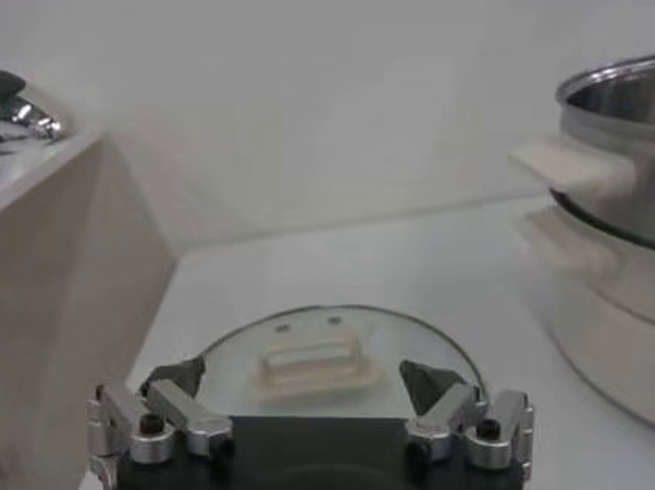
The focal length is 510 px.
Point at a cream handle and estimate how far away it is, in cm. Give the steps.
Location: (579, 169)
Opposite edges: (520, 148), (631, 188)
Apparent span = sqrt((631 - 520)^2 + (188 - 148)^2) = 118 px
Physical span: about 7.8 cm
Depth = focal length * physical span / apparent span = 510 * 7.8 / 118 = 33.7 cm
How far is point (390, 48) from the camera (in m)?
0.651
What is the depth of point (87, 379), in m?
0.912
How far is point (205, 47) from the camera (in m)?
0.661
